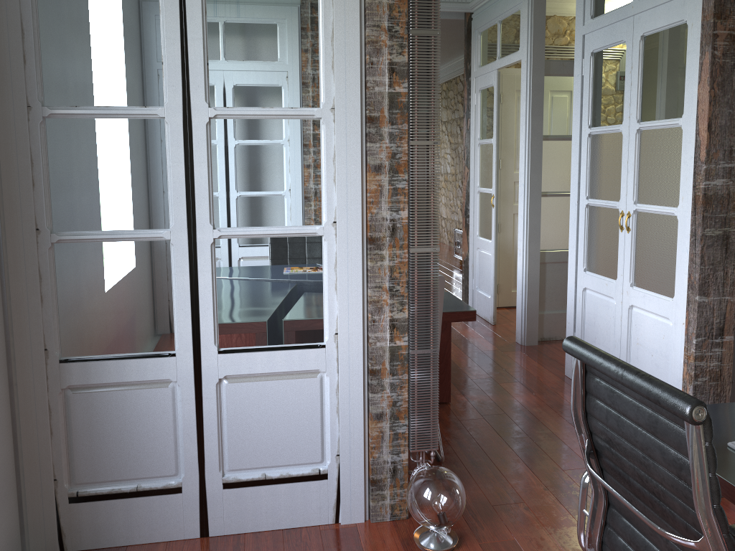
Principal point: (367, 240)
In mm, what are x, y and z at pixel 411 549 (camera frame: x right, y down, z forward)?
(162, 1140, 2336)

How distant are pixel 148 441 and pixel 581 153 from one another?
9.76ft

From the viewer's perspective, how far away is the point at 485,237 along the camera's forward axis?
18.7ft

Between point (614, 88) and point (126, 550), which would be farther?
point (614, 88)

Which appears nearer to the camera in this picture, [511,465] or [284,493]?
[284,493]

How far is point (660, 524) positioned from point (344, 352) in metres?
1.33

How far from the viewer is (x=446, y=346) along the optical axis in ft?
12.2

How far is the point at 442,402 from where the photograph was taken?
3.75m

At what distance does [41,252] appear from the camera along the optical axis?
2.20 meters

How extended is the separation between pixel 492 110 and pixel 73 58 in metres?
3.93

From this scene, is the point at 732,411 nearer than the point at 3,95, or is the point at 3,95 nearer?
the point at 732,411

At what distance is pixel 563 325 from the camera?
5.06 meters

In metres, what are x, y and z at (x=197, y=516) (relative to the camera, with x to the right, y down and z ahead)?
(-0.65, 1.05, 2.41)

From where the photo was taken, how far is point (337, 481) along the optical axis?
2.49 metres

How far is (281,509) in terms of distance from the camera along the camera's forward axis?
2464mm

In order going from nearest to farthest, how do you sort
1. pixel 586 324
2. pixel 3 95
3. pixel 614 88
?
pixel 3 95, pixel 614 88, pixel 586 324

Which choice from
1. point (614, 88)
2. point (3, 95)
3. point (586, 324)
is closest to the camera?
point (3, 95)

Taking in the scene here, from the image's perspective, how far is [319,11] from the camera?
7.50ft

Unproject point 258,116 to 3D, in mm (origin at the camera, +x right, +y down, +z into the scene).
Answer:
(-391, -444, 2286)

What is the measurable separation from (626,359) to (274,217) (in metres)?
2.28

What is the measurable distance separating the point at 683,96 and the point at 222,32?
2.16 meters

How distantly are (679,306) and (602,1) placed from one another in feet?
6.00

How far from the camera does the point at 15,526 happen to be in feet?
7.39
